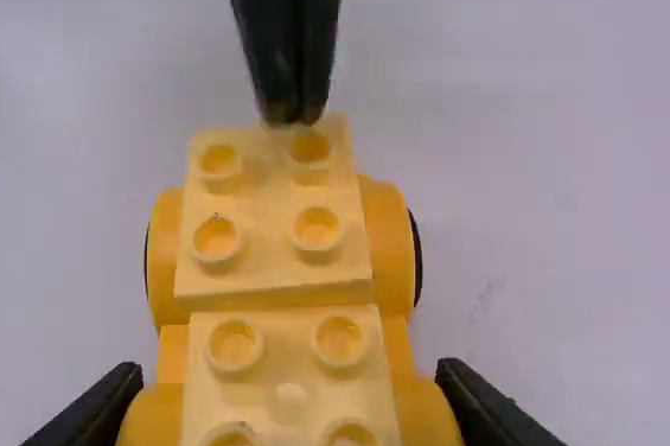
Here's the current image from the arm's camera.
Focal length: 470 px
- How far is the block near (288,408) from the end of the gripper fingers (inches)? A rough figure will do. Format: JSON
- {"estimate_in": 1}
